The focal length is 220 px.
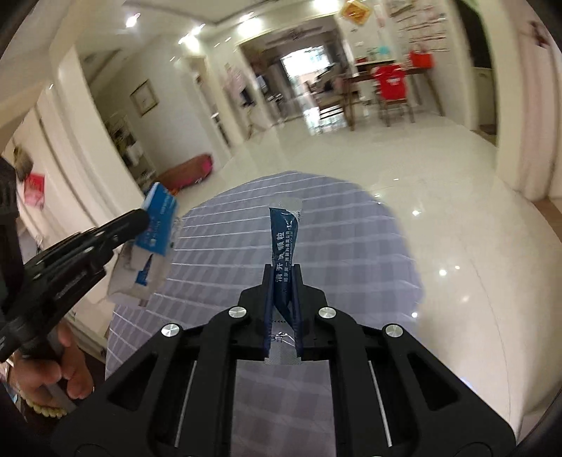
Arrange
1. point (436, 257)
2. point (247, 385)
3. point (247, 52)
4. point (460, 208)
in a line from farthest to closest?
1. point (247, 52)
2. point (460, 208)
3. point (436, 257)
4. point (247, 385)

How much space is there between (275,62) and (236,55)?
109.5cm

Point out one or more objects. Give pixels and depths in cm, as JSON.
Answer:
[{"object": "slim dark-blue foil sachet", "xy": [282, 239], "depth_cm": 11.2}]

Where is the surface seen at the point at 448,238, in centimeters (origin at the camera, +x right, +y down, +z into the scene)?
(85.9, 11.4, 87.6)

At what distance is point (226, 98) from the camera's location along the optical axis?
3.46m

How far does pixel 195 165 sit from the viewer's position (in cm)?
273.4

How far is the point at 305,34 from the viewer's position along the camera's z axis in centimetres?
347.7

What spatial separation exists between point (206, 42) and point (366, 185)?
404.9cm

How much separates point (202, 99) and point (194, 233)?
3094 mm

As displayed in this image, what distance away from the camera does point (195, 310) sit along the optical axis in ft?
0.82

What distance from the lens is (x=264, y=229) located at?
1.113ft

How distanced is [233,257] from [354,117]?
3.24 m

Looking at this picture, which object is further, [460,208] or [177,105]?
[177,105]

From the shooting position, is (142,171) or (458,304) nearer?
(458,304)

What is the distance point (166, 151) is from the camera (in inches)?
114.01

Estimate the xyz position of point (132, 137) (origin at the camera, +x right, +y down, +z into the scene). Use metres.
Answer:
(-2.424, -1.273, 2.704)

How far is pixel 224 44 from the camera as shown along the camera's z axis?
3038 millimetres

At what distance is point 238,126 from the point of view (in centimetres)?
377.8
